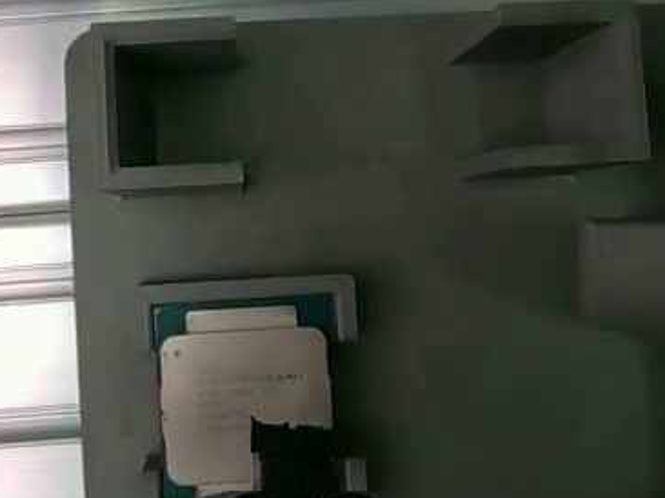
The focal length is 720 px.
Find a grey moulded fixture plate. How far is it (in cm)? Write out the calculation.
Location: (551, 89)
Edge pixels: (456, 94), (642, 80)
Apparent size = √((642 − 456)² + (94 − 80)²) = 187 px
True size ≈ 4.9 cm
Depth = focal length × true size / apparent size = 720 × 4.9 / 187 = 18.9 cm
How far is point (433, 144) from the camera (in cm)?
20.0
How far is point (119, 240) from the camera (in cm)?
19.8
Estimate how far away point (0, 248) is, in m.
0.204
